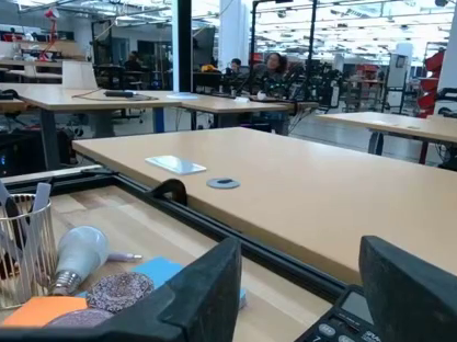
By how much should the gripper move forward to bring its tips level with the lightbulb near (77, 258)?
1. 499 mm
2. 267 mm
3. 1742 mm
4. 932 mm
2
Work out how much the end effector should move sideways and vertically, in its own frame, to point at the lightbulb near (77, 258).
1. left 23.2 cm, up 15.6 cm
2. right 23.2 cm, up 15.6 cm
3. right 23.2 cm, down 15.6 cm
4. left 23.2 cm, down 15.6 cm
4
